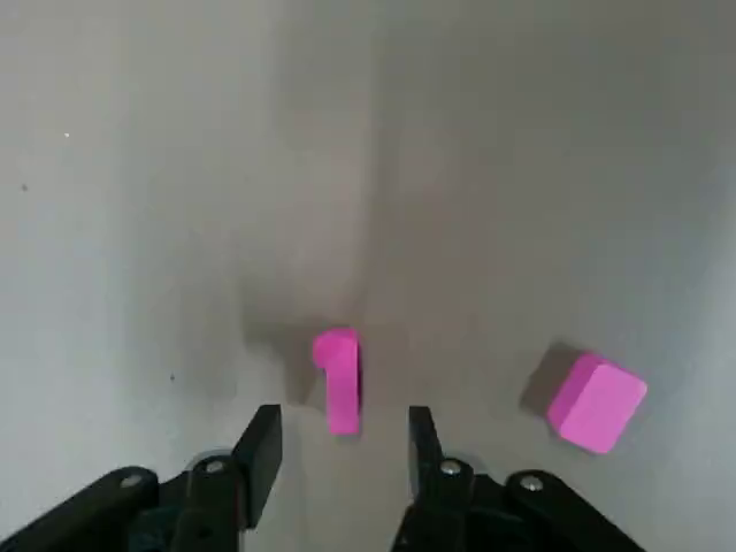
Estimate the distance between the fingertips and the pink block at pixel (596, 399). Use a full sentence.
The distance from the fingertips to the pink block at pixel (596, 399) is 0.094 meters.
